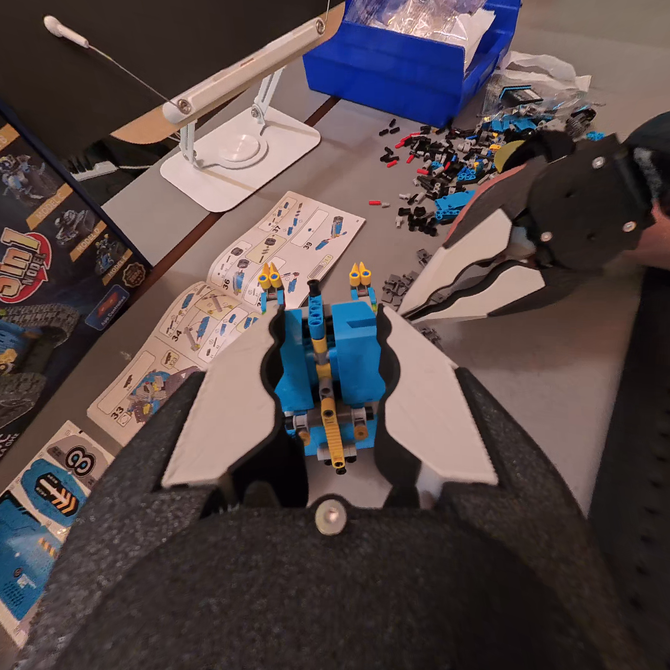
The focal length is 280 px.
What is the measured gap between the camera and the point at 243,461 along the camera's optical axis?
65 millimetres

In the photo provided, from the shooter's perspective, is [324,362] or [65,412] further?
[65,412]

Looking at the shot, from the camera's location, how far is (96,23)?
0.741 ft

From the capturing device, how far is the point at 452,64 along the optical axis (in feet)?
1.20

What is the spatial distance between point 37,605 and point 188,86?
0.47 metres

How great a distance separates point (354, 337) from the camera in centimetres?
14.1

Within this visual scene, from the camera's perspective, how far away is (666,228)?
0.23 m

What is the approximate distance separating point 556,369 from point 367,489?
0.723 feet

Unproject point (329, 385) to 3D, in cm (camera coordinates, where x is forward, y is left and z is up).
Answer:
(15.1, 0.3, -2.7)

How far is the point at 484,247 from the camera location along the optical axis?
0.636 ft

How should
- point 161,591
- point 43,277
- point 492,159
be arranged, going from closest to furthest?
point 161,591
point 43,277
point 492,159

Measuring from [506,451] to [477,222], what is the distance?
169 millimetres

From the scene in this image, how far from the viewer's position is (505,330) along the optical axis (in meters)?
0.30

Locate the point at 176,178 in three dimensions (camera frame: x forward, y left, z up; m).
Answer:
(0.431, 0.243, 0.240)

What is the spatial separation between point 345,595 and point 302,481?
225 millimetres

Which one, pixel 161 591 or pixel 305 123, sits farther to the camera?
pixel 305 123

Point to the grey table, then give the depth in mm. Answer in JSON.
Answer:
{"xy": [507, 380], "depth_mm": 280}

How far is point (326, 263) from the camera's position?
345 mm
